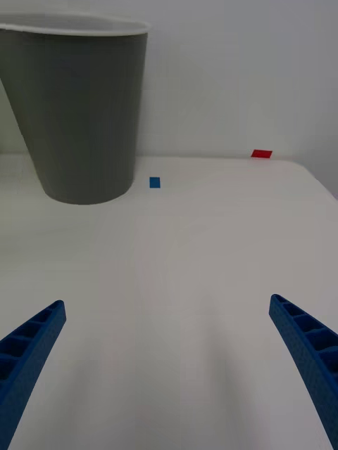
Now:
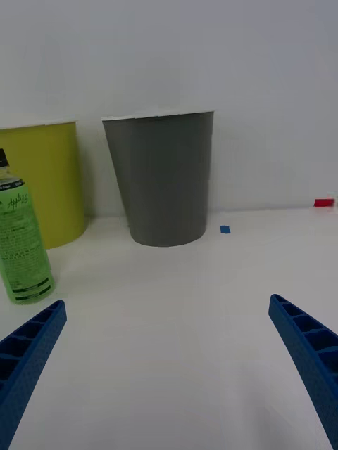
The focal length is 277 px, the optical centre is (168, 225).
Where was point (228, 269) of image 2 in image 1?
[153, 240]
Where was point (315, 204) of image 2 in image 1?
[253, 155]
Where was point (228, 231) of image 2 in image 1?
[158, 185]
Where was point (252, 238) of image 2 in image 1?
[184, 197]
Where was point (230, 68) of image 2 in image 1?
out of view
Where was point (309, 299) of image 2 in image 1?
[232, 282]
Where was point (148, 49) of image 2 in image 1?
out of view
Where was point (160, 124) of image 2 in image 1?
[70, 47]
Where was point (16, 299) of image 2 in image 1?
out of view
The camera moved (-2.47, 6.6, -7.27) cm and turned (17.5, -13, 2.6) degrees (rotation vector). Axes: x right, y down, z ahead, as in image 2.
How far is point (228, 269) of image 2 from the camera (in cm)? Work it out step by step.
In image 1: (153, 240)
Lens distortion: small
Corrected for the turn = (153, 240) rotated by (-17.5, 13, -2.6) degrees = (221, 330)
Shift in y = 330 - 269 = 61 px
Pixels from centre = 330 - 225 = 105 px
Depth = (focal length · move down - pixels from centre · move ahead) / shift = (277 · 6.6 - 105 · (-7.27)) / 61 = (1828.2 - (-763.35)) / 61 = 2591.55 / 61 = 42.5 cm
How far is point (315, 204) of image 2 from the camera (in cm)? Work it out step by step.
In image 1: (253, 155)
Lens distortion: small
Corrected for the turn = (253, 155) rotated by (-17.5, 13, -2.6) degrees = (323, 233)
Shift in y = 233 - 204 = 29 px
Pixels from centre = 233 - 225 = 8 px
Depth = (focal length · move down - pixels from centre · move ahead) / shift = (277 · 6.6 - 8 · (-7.27)) / 29 = (1828.2 - (-58.16)) / 29 = 1886.36 / 29 = 65.0 cm
